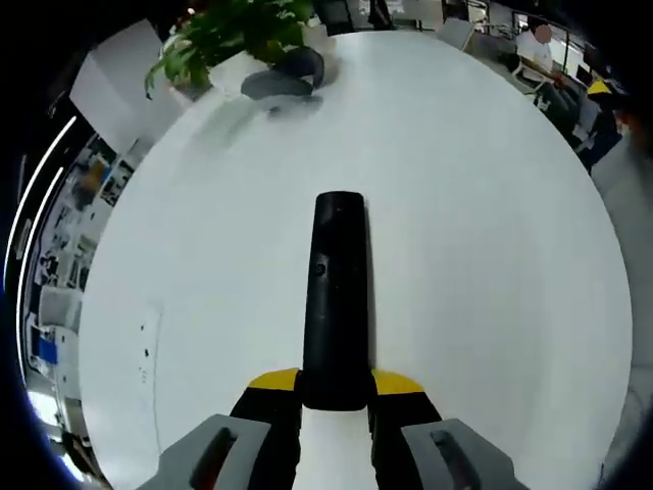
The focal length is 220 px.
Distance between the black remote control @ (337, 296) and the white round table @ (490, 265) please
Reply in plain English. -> That's roughly 126 mm.
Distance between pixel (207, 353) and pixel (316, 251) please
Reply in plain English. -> That's roughly 144 mm.
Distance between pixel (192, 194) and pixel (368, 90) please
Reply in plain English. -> That's roughly 325 mm.
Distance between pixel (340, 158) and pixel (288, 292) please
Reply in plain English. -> That's roughly 149 mm.
